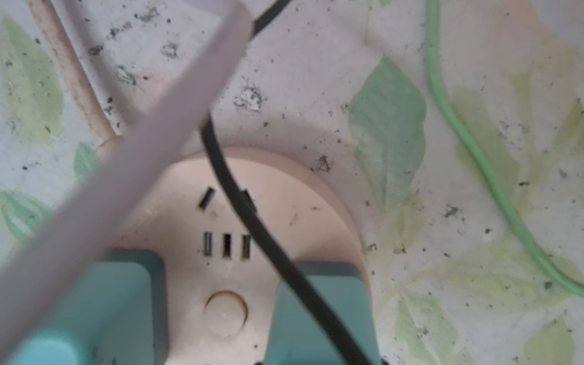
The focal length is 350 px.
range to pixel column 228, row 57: 13.4 centimeters
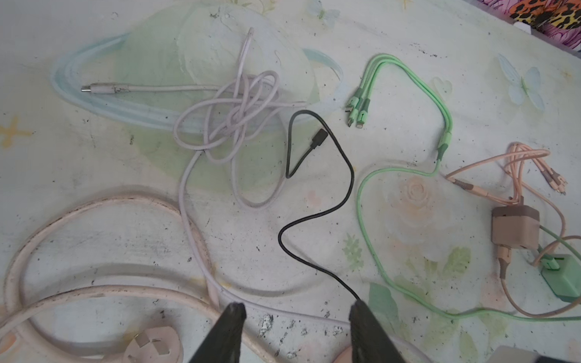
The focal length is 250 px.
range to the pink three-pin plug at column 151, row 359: 18.0 centimeters
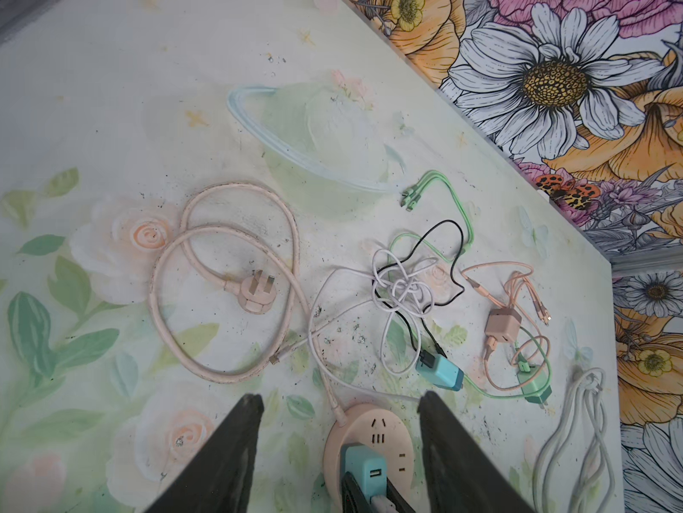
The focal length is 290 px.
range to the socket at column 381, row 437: 32.1 centimeters
